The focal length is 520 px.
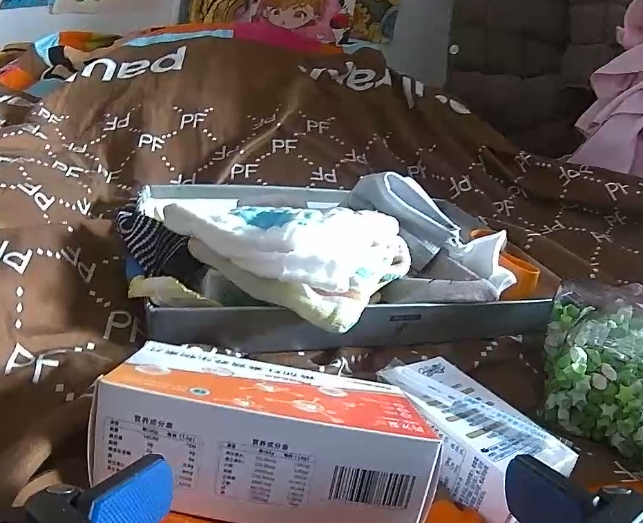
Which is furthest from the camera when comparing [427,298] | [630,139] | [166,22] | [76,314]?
[166,22]

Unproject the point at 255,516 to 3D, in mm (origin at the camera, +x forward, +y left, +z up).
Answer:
(164, 24, -89)

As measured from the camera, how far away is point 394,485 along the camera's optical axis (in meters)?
0.172

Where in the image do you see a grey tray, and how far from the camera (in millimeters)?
(458,319), 358 millimeters

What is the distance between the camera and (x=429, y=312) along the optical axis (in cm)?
34.8

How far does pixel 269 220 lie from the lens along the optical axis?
32.4cm

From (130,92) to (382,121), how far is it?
1.209 ft

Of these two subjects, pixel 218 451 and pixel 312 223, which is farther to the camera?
pixel 312 223

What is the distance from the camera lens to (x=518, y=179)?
27.07 inches

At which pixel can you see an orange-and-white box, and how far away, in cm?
(264, 447), 16.7 cm

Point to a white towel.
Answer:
(306, 253)

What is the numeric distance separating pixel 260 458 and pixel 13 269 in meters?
0.186

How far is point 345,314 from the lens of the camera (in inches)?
11.75

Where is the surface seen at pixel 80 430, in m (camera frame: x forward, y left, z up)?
(0.181, 0.097, -0.064)

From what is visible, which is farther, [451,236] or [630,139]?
[630,139]

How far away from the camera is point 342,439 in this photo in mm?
171

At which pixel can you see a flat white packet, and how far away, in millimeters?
(478, 433), 243 millimeters

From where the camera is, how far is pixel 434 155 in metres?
0.687

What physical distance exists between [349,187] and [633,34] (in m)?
0.564

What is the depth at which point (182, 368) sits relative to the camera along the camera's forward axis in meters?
0.203

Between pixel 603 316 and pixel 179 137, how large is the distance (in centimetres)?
52.2
